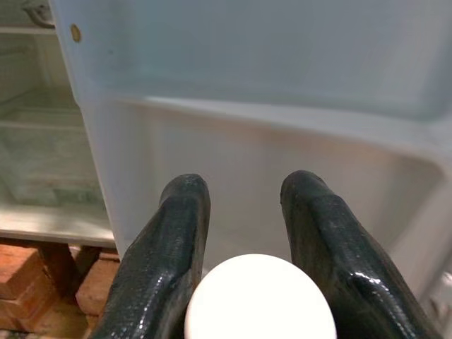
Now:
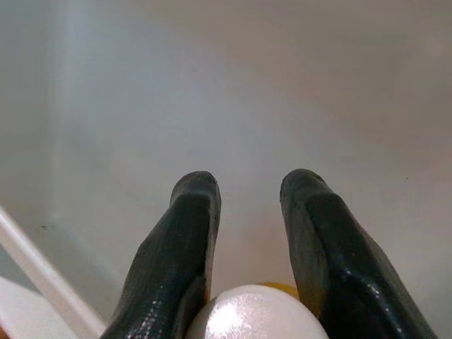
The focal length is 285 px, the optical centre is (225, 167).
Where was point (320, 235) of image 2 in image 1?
on the gripper
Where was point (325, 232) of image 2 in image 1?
on the gripper
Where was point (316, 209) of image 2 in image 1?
on the gripper
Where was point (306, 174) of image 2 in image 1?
on the gripper
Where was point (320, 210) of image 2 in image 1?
on the gripper
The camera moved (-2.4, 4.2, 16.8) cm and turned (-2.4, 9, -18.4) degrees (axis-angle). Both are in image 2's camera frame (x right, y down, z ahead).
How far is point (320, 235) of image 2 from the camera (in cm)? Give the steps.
Match in image 1: it moves with the camera, so can't triangulate
Depth by eye ≈ 6.5 cm
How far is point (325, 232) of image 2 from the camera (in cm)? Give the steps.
Match in image 1: it moves with the camera, so can't triangulate
Depth by eye ≈ 6.5 cm
